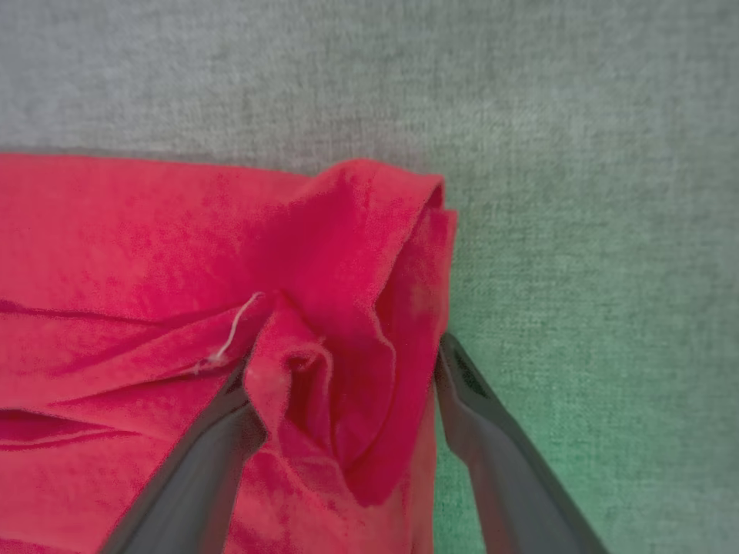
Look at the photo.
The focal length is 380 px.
**Work out how far the spot at [171, 248] is from the camera's viewpoint.**
Depth: 9.6 cm.

**In this picture, how far from the camera is the spot at [388, 172]?**
It's roughly 8.6 cm from the lens.

**What's the spatial distance between the spot at [388, 172] and the spot at [236, 195]?**
Roughly 3.7 cm.

**Estimate, in the real 3D scene, the distance from the spot at [124, 123] to the spot at [171, 248].**
Estimated: 3.6 cm.

